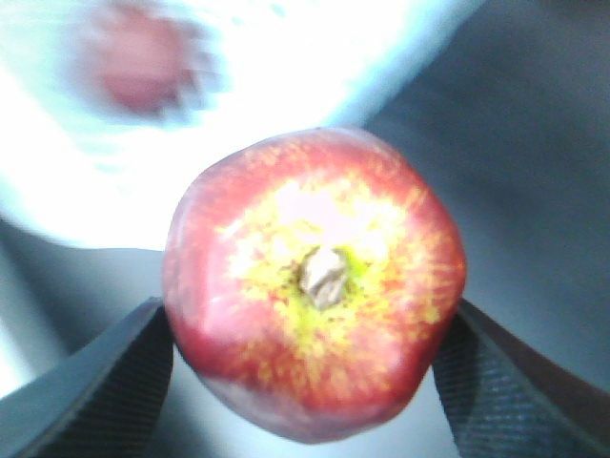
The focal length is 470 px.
How far into the scene is the spot at <439, 432>, counting from the camera? No need to be exact.
Answer:
I'd estimate 13 in.
Depth estimate for the spot at <465, 110>, please. No need to be exact.
Answer:
Its depth is about 14 in.
What's the camera depth reading for the spot at <10, 93>? No need to be exact.
Answer:
Approximately 12 in.
What's the depth of the spot at <402, 327> in this frame? No need to be exact.
Answer:
The camera is 4 in from the spot at <402, 327>.
how far apart the spot at <347, 403> and the spot at <10, 93>
No need to be exact.
Answer:
Close to 12 in.
Estimate the real-world distance between the spot at <402, 327> and the spot at <213, 126>. No need to be exact.
Answer:
That's roughly 9 in.
Please report the distance between the lens and the spot at <213, 126>. No need to be exact.
Answer:
It's about 12 in away.
